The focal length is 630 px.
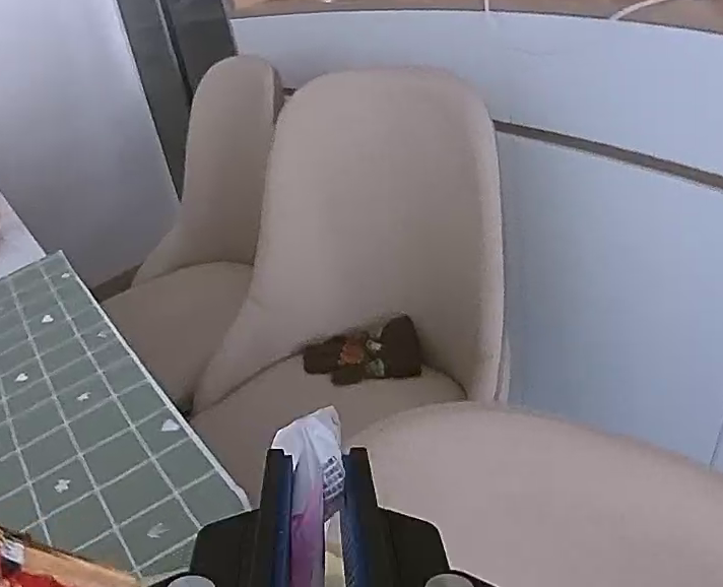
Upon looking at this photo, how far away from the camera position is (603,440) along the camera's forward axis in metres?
0.255

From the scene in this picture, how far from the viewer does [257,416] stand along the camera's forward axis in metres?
1.012

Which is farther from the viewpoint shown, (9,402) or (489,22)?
(489,22)

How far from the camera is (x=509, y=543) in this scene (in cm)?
26.6

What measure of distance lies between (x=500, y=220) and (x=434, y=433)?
577 millimetres

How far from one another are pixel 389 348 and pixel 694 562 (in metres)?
0.815

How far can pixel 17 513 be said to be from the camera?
41.2 cm

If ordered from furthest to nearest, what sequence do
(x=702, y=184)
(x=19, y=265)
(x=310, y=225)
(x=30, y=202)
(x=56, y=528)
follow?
(x=30, y=202)
(x=310, y=225)
(x=19, y=265)
(x=702, y=184)
(x=56, y=528)

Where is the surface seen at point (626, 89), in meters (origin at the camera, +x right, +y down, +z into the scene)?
(0.349, -0.266, 0.740)

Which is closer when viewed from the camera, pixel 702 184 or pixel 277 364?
pixel 702 184

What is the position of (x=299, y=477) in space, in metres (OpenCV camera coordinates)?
(-0.011, 0.034, 0.113)

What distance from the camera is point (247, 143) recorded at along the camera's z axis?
117.6 centimetres

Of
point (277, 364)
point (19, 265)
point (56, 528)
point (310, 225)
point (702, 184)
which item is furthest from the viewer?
point (277, 364)

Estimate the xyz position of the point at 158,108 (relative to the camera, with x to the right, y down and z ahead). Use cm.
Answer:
(-73.2, -68.6, 214.8)

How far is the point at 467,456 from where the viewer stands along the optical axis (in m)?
0.282

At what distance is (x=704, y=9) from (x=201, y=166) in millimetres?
1048

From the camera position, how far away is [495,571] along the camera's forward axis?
26.8 centimetres

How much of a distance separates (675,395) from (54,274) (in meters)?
0.934

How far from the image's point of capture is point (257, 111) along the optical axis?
112.0cm

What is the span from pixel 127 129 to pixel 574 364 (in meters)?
1.903

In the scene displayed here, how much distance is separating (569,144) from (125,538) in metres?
0.771

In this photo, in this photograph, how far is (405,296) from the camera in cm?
101.2

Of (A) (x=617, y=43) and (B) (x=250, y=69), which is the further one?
(B) (x=250, y=69)
